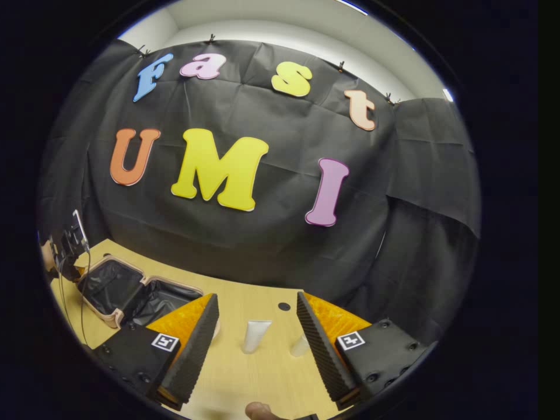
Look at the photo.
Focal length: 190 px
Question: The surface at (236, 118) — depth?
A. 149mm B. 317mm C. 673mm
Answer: C. 673mm

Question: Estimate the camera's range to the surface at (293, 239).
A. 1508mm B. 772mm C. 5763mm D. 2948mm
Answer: B. 772mm

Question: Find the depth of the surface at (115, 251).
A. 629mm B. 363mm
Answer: A. 629mm

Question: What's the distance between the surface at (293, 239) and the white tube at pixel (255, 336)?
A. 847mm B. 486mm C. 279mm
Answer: B. 486mm

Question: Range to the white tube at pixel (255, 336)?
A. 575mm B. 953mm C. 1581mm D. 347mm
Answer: D. 347mm

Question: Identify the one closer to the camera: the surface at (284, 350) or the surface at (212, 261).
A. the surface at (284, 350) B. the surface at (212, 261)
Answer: A. the surface at (284, 350)

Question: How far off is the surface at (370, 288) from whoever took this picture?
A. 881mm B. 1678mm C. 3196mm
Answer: A. 881mm

